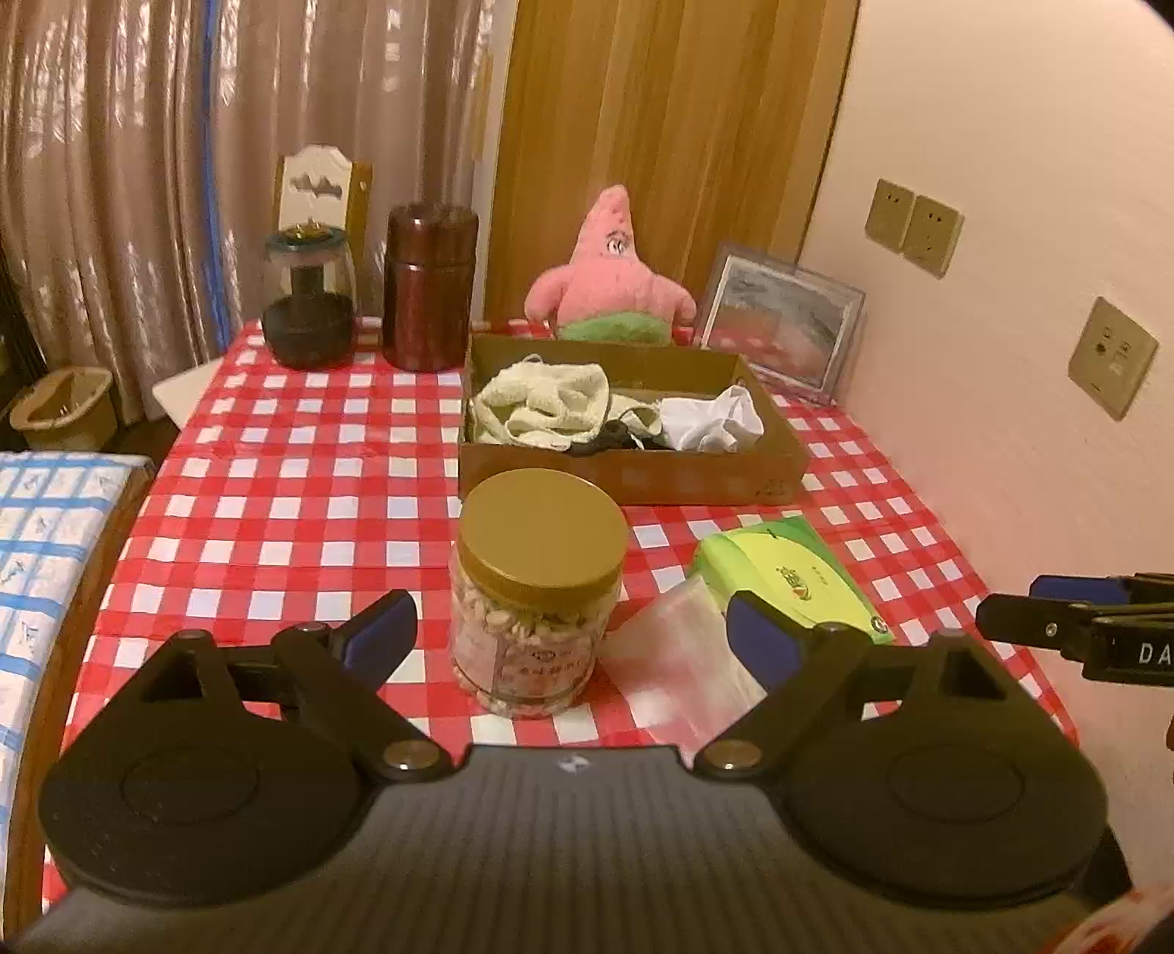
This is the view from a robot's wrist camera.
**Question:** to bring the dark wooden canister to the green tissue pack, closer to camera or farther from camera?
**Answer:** Closer

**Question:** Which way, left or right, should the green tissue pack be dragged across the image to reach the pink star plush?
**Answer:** Left

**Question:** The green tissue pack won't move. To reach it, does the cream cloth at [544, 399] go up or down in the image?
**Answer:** Down

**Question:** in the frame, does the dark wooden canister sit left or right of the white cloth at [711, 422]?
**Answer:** Left

